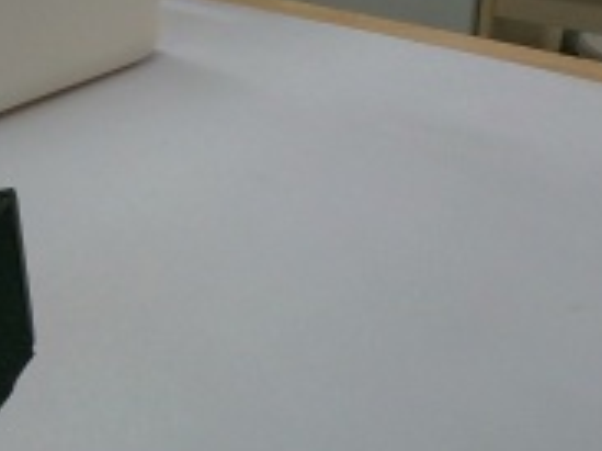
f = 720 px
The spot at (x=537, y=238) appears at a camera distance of 29.6 cm.
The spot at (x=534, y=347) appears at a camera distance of 24.3 cm.
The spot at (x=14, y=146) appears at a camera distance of 37.1 cm.
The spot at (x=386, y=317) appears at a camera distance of 25.6 cm.
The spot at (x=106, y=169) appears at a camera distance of 35.0 cm.
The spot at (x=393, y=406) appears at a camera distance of 22.1 cm.
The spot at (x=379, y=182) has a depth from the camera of 33.5 cm.
